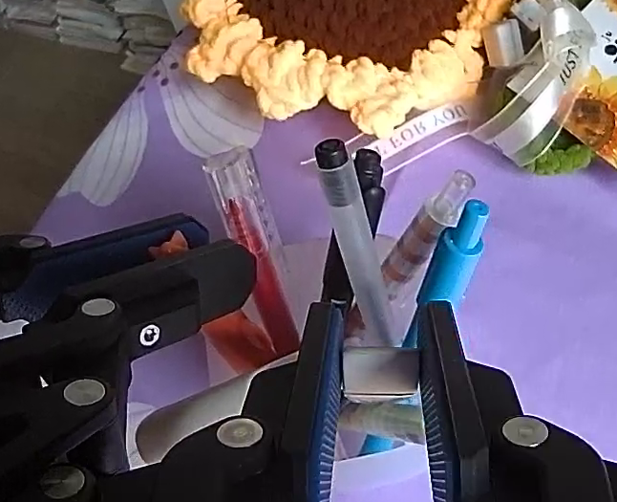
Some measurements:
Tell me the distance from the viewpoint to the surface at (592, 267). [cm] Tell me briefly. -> Maybe 25.0 cm.
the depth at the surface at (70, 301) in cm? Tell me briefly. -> Close to 11.6 cm.
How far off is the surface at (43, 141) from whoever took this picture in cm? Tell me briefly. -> The camera is 112.7 cm from the surface at (43, 141).
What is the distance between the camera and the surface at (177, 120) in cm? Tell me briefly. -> I'd say 34.4 cm.
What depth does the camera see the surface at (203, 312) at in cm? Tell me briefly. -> Around 14.0 cm.
